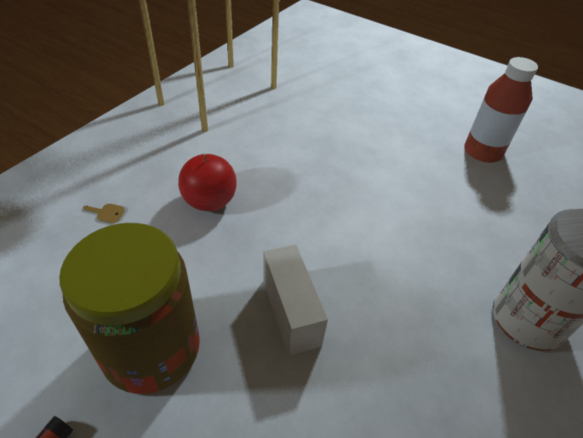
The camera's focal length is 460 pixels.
Which one is more distant from the lens: the key located at (107, 212) or the jar located at (132, 305)?
Answer:
Looks like the key.
Which one is more distant from the lens: the spot at (188, 261) or the can located at (559, 280)?
Answer:
Looks like the spot at (188, 261).
Which one is more distant from the lens: the block located at (294, 300) or the spot at (138, 228)?
Answer:
Looks like the block located at (294, 300).
Which one is more distant from the lens: the spot at (276, 82) or the spot at (299, 312)?
Answer:
Looks like the spot at (276, 82).
Which one is more distant from the lens: the spot at (124, 239) or the spot at (361, 360)?
Answer:
Looks like the spot at (361, 360).
How far from the camera would you say the spot at (147, 372) is? Roughly is fine.
Answer:
Close to 0.34 m.
